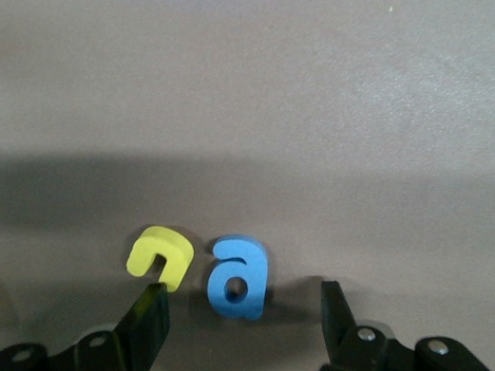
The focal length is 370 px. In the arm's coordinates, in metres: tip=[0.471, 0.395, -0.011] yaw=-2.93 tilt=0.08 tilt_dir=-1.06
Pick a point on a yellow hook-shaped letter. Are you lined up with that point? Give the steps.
Yellow hook-shaped letter: pixel (157, 240)
Spot straight below the gripper: (243, 294)
Gap right in the image ≈ -0.033 m
Gap up in the image ≈ 0.029 m
Image right, in the arm's axes = (cos(yaw), sin(yaw)) = (cos(-2.93), sin(-2.93)) = (-0.978, -0.210)
Image up, in the arm's axes = (-sin(yaw), cos(yaw)) = (0.210, -0.978)
Move = gap right × image right + gap up × image up = -0.033 × (-0.978, -0.210) + 0.029 × (0.210, -0.978) = (0.038, -0.021) m
New position = tip + move = (0.471, 0.395) + (0.038, -0.021) = (0.509, 0.374) m
Length of the move = √(0.038² + (-0.021)²) = 0.043 m
Lined up (within 0.02 m)? 0.043 ≥ 0.02, so no
